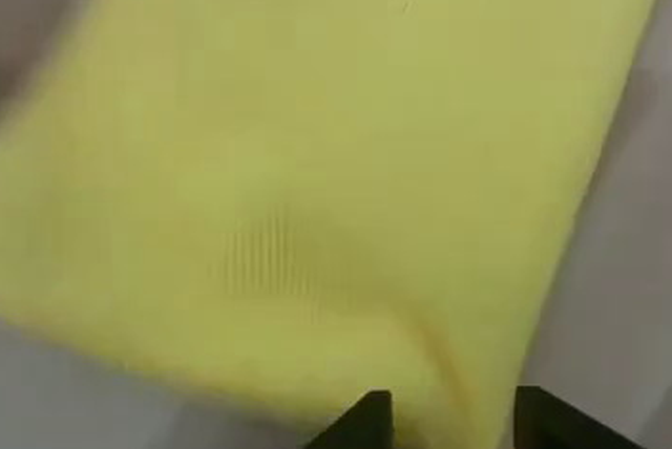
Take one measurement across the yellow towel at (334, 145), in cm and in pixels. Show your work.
Actual size ≈ 13.7 cm
Opposite edges: (57, 49), (569, 227)
Size in the image = √((569 − 57)² + (227 − 49)²) = 542 px
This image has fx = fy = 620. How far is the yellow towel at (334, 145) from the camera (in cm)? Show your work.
Distance = focal length × actual size / size in the image = 620 × 13.7 / 542 = 15.7 cm
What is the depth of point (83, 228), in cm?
14.1
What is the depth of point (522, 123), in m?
0.154
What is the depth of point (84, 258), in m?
0.140
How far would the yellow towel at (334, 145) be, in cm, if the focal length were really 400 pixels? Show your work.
Distance = focal length × actual size / size in the image = 400 × 13.7 / 542 = 10.1 cm
